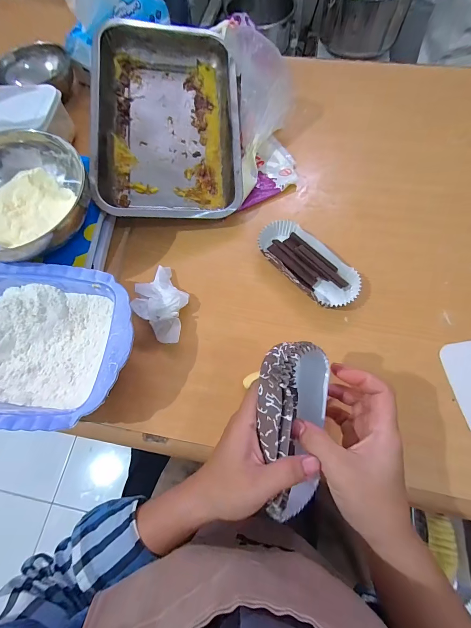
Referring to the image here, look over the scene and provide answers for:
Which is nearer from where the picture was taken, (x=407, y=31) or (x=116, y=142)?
(x=116, y=142)

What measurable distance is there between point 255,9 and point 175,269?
66.85 inches

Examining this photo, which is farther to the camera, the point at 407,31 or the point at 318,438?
the point at 407,31

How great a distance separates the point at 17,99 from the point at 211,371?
0.513 meters

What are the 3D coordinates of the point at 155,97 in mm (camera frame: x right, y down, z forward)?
(-124, -336, 463)

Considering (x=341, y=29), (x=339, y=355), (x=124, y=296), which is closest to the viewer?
(x=124, y=296)

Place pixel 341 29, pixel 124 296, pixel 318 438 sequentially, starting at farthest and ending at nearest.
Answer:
1. pixel 341 29
2. pixel 124 296
3. pixel 318 438

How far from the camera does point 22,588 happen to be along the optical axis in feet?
0.837

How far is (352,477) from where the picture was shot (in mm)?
215

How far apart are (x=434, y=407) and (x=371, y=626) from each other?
224 millimetres

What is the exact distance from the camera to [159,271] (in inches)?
15.76

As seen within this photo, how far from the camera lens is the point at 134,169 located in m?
0.439

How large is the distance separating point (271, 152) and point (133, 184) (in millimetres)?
230

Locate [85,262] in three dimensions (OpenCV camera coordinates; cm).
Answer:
(-19.3, -6.6, 38.5)

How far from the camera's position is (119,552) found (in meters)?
0.257

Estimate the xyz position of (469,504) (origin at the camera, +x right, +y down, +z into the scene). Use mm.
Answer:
(235, 192, 300)

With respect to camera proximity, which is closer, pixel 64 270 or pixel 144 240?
pixel 64 270

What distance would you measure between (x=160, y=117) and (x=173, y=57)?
113mm

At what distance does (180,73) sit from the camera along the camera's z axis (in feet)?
1.562

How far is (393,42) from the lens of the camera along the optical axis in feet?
4.218

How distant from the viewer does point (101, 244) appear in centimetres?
41.2

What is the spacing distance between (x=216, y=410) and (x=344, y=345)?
6.95 inches

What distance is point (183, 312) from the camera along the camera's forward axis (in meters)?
0.394
